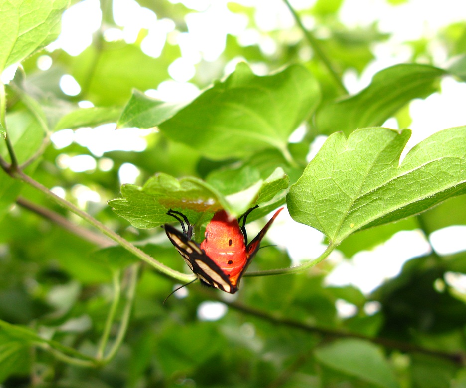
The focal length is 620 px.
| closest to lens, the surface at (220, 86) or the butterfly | The butterfly. |
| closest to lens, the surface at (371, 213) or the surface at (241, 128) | The surface at (371, 213). |
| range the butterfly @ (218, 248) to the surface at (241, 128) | 0.077 m. |
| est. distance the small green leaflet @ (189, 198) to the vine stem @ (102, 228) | 0.033 m. |
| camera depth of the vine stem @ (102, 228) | 0.160 m. |
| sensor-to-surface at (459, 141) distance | 0.143 m. |
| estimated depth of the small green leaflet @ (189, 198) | 0.139 m. |
